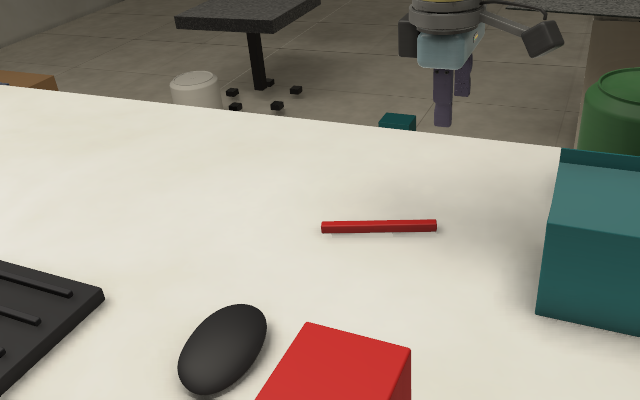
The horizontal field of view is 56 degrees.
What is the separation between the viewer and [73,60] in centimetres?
409.8

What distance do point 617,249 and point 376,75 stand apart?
294.8 cm

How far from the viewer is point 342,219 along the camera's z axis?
77.1 centimetres

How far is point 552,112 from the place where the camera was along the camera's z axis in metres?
2.784

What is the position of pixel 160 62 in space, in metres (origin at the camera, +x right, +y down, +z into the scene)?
(-1.024, -0.882, 3.903)

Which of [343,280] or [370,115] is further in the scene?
[370,115]

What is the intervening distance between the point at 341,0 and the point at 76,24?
7.090ft

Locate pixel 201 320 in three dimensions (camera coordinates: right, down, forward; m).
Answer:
(-0.123, 0.125, 0.631)

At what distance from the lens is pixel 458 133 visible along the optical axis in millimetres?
2680

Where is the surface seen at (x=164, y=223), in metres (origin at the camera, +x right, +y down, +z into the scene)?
(-0.204, 0.031, 0.798)

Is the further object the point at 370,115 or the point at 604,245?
the point at 370,115

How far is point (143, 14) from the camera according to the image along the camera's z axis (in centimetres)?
504.7

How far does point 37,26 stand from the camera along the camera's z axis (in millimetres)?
4768

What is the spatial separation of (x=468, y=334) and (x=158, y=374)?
29.7 cm

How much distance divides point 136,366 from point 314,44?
3.576 metres

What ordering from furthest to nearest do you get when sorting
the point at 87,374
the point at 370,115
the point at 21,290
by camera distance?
the point at 370,115
the point at 21,290
the point at 87,374

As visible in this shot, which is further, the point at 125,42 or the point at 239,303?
the point at 125,42

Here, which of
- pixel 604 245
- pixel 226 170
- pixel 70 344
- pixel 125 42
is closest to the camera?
pixel 604 245

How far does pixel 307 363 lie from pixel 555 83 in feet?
9.926

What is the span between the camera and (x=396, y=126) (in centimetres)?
244.7

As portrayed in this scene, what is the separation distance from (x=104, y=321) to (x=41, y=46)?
4.413 metres

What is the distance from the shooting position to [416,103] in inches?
118.15

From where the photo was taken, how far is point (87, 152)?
1.006m
